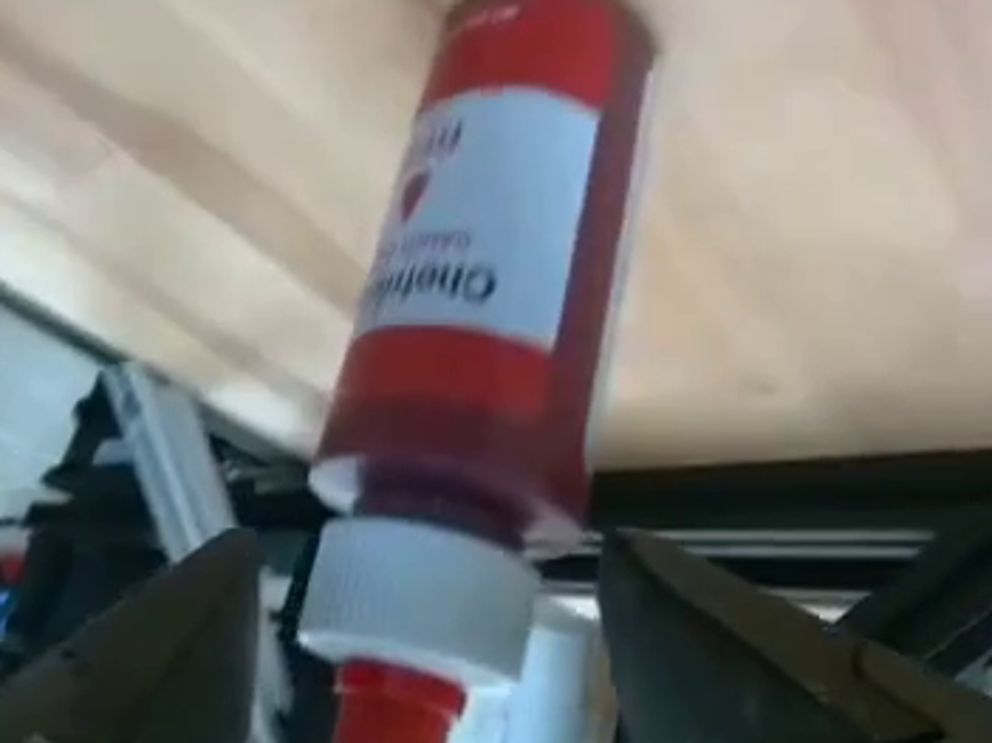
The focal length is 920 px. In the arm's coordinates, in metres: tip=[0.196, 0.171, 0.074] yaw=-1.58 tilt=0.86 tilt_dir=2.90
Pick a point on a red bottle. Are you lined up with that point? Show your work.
Red bottle: pixel (473, 343)
Going straight down, the gripper lands at: (453, 584)
Error right in the picture ≈ -0.004 m
Error up in the picture ≈ 0.014 m
Picture right, in the arm's axes = (cos(yaw), sin(yaw)) = (cos(-1.58), sin(-1.58)) = (-0.009, -1.000)
Picture up, in the arm's axes = (-sin(yaw), cos(yaw)) = (1.000, -0.009)
Move = error right · picture right + error up · picture up = -0.004 · (-0.009, -1.000) + 0.014 · (1.000, -0.009) = (0.014, 0.004) m
New position = tip + move = (0.196, 0.171) + (0.014, 0.004) = (0.210, 0.175) m
Length of the move = √(0.014² + 0.004²) = 0.015 m
Lined up (within 0.02 m)? 0.015 < 0.02, so yes
